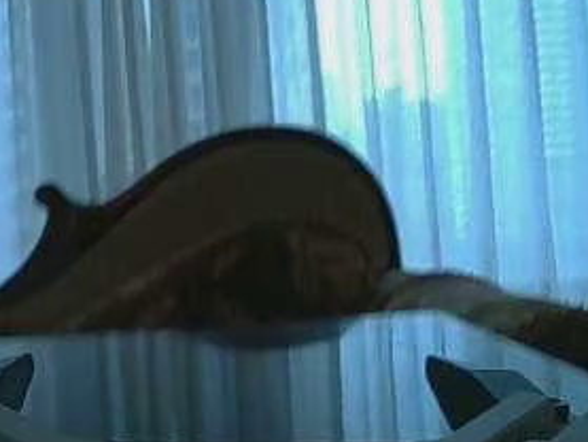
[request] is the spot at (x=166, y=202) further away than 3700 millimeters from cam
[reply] No.
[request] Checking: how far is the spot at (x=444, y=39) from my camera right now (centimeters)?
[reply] 266.3
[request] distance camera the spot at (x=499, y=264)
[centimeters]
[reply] 268.0
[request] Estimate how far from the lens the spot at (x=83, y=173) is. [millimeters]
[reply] 2461
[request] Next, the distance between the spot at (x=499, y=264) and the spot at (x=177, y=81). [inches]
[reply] 45.3
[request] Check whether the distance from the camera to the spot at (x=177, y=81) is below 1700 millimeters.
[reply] No.
